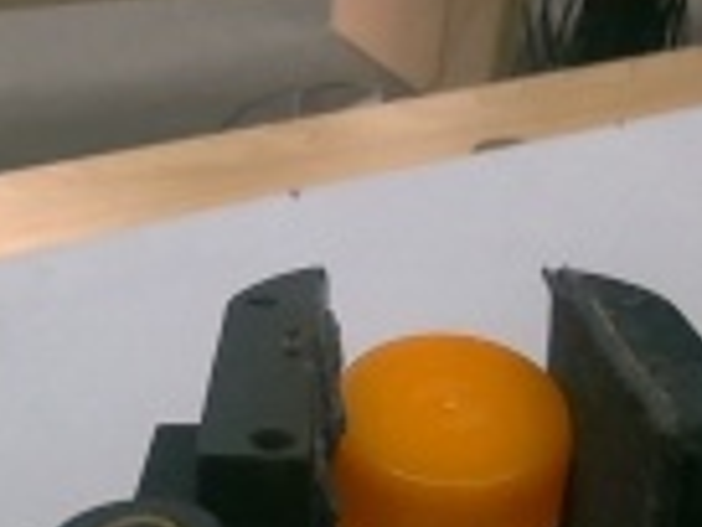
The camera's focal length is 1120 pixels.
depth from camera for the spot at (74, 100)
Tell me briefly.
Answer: The spot at (74, 100) sits 213.1 centimeters from the camera.
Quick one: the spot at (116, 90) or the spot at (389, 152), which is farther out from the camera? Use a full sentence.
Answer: Ranking the spot at (389, 152) and the spot at (116, 90) by depth, the farther comes out as the spot at (116, 90).
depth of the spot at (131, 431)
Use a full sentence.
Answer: The distance from the camera to the spot at (131, 431) is 36.5 centimeters.
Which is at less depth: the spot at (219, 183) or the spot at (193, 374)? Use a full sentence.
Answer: Comparing the spot at (219, 183) with the spot at (193, 374), the nearer to the camera is the spot at (193, 374).
